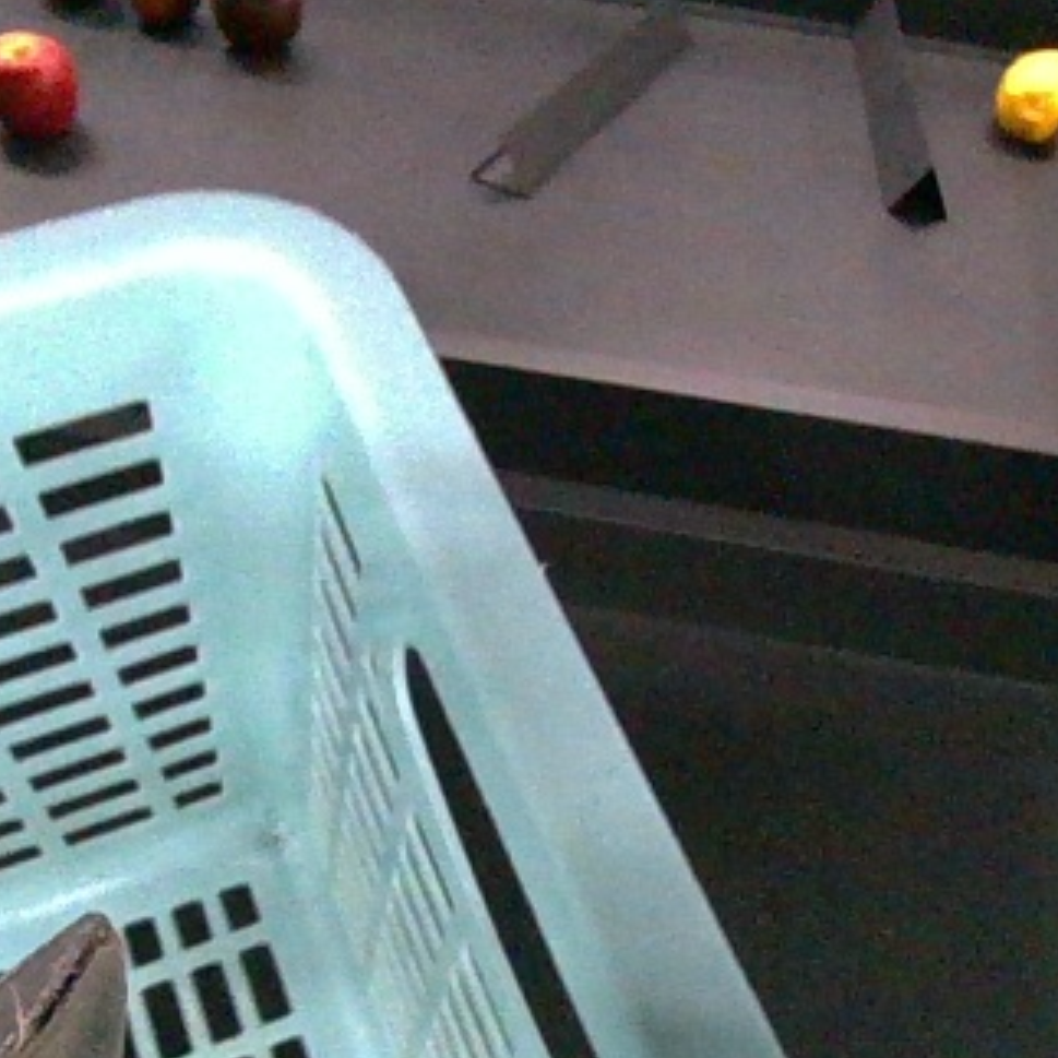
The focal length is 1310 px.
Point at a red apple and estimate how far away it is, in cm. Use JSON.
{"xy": [21, 67], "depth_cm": 87.6}
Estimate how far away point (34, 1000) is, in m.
0.085
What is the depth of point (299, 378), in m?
0.230
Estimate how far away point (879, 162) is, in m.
1.020
